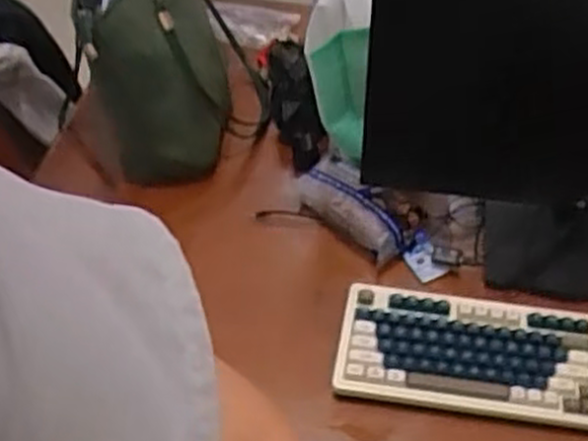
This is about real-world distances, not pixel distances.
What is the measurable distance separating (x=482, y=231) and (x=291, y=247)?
0.883ft

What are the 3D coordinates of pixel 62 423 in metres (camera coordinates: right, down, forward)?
(-0.077, 0.068, 0.281)

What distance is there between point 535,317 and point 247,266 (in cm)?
39.0

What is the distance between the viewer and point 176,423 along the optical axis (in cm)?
32.1

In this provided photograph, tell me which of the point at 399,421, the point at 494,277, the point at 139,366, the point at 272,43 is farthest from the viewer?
the point at 272,43

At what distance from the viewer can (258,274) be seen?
3.538 feet

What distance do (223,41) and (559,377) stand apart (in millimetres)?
759

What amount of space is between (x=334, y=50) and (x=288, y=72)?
0.26 metres

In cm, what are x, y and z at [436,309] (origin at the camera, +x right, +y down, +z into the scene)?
(17.6, 11.0, 96.3)

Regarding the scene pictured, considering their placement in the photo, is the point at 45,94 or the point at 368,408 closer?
the point at 368,408

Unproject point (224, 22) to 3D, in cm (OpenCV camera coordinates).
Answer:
(-11.2, -32.4, 129.4)

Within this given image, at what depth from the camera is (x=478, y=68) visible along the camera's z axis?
98.0cm

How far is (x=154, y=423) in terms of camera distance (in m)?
0.31

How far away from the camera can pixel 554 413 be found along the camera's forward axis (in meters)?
0.88

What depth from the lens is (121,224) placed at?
1.199 feet

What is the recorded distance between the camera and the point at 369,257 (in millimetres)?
1055

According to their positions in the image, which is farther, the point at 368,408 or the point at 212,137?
the point at 212,137

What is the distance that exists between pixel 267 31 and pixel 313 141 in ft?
0.95

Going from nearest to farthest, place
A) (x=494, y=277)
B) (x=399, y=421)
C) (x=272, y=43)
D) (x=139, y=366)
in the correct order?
1. (x=139, y=366)
2. (x=399, y=421)
3. (x=494, y=277)
4. (x=272, y=43)

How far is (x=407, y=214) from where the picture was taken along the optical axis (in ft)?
3.50

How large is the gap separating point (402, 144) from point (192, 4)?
395mm

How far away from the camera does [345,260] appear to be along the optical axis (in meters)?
1.06

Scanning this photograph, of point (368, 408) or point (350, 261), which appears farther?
point (350, 261)
